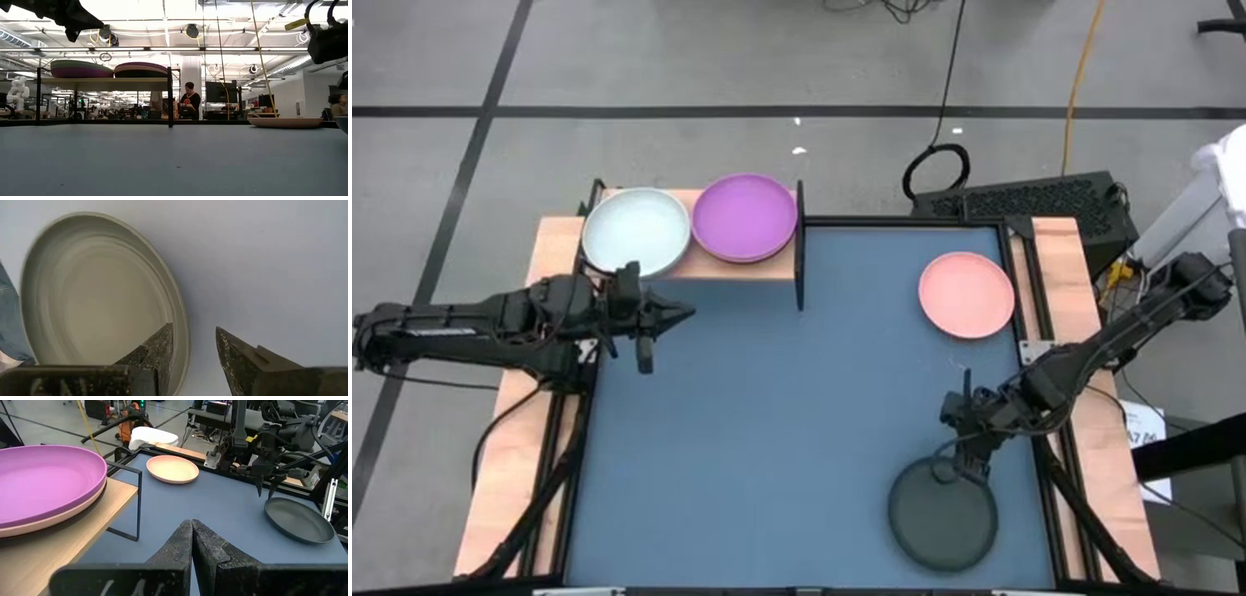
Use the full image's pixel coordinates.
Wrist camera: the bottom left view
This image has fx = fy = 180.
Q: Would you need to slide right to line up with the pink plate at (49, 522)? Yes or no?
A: No.
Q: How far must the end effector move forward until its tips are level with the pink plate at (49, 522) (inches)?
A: Approximately 2.3 in.
